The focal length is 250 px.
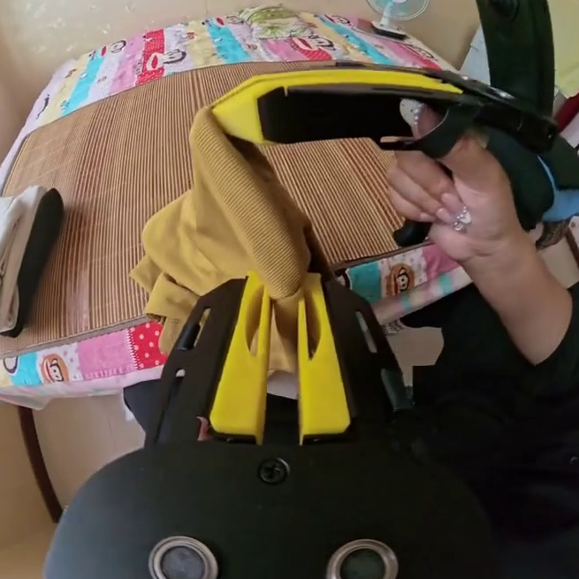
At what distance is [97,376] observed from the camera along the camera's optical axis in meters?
0.367

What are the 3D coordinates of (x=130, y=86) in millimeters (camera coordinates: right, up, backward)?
(-620, 785, -647)

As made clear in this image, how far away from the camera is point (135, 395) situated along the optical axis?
0.378 metres

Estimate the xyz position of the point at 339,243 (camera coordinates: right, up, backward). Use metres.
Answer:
(0.098, 0.088, -0.472)

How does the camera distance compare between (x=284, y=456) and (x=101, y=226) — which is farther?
(x=101, y=226)

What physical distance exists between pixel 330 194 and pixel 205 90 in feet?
1.945

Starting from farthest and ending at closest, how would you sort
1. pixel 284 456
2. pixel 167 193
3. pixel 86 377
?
1. pixel 167 193
2. pixel 86 377
3. pixel 284 456

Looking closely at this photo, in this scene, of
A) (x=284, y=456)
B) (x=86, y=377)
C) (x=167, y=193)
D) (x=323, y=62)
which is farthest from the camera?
(x=323, y=62)

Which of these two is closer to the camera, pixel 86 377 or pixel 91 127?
pixel 86 377

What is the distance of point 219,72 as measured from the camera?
0.683m

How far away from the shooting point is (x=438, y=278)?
20.43 inches

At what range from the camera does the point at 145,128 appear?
56.2 cm

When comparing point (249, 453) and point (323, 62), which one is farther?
point (323, 62)

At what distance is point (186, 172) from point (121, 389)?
1.547ft

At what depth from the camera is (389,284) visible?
0.484 meters

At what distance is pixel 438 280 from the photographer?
520 mm

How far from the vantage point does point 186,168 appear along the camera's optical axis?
498mm

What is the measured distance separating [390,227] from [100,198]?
68.2cm

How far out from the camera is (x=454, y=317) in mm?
570

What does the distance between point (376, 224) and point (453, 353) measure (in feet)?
1.161

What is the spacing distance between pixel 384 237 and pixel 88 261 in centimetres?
63.0

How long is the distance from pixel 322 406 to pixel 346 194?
51.8 cm

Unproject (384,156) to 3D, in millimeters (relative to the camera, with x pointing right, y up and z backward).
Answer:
(252, 347, -576)
